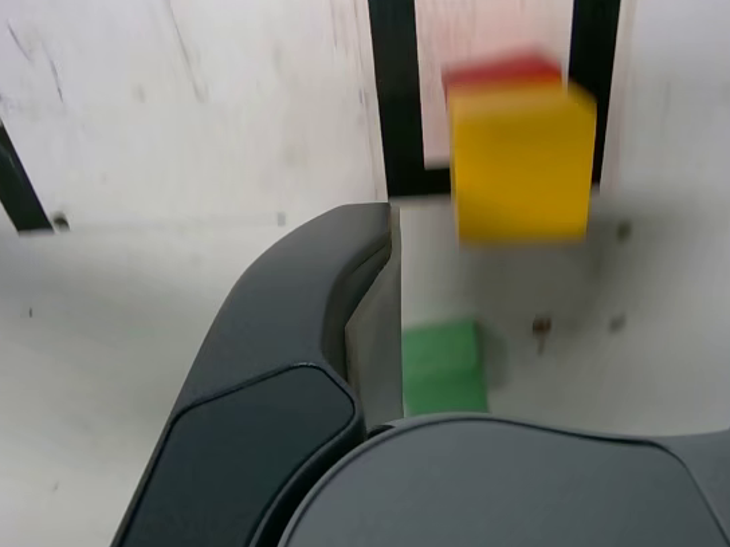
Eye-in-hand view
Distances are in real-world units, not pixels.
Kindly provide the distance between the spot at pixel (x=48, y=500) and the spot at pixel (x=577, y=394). Approx. 0.371 metres.
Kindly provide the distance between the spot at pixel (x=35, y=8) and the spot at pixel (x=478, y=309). Approx. 0.236 metres.
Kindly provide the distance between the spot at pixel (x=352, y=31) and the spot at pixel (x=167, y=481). Approx. 0.189 metres.
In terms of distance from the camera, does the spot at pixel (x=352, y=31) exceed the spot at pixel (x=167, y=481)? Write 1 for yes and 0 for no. 1
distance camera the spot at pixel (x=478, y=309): Approx. 0.271 metres.
